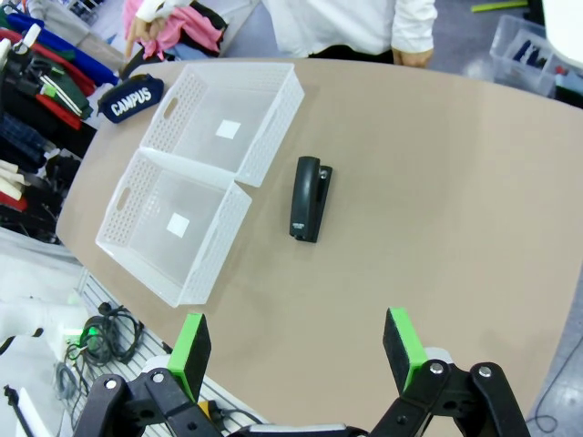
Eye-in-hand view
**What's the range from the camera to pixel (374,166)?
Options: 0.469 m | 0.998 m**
0.469 m

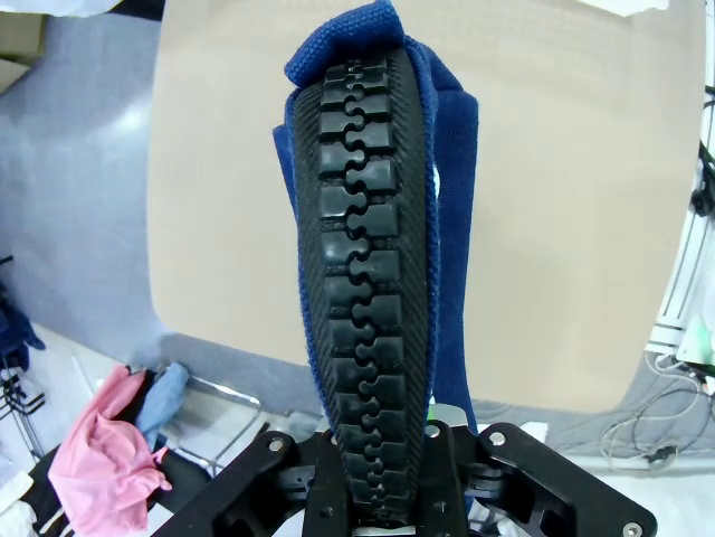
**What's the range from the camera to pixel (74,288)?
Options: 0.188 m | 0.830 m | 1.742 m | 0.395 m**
1.742 m

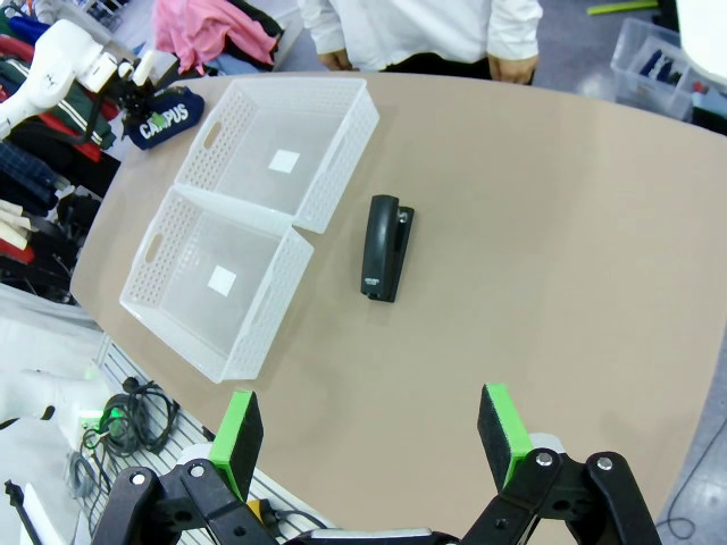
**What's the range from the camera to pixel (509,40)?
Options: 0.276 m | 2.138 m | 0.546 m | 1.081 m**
0.546 m

